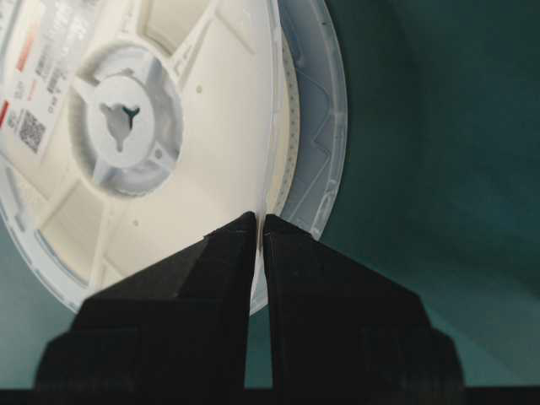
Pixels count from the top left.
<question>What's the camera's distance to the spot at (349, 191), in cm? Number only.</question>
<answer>17.3</answer>
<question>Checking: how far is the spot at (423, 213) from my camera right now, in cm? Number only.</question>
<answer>16.3</answer>
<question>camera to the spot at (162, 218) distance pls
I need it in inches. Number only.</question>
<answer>8.2</answer>
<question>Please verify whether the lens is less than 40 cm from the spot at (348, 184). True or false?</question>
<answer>true</answer>
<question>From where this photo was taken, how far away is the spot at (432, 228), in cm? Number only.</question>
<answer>16.2</answer>
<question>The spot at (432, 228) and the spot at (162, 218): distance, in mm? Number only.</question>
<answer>100</answer>
